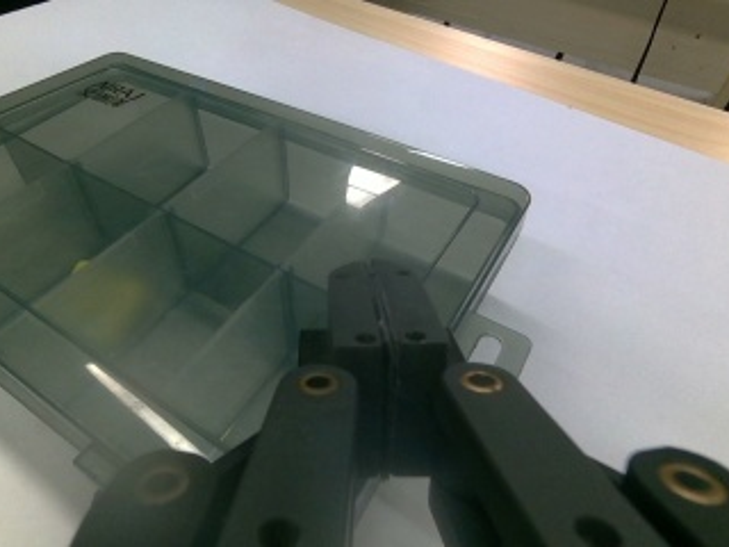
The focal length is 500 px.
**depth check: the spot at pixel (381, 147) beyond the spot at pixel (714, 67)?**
Nope.

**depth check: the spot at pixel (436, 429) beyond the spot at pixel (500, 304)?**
Nope.

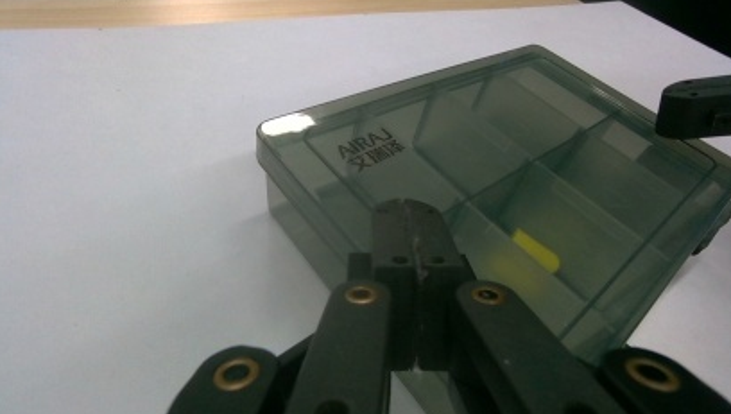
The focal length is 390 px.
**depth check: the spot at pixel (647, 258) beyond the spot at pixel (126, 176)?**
Nope.

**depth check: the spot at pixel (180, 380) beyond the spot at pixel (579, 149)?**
Nope.

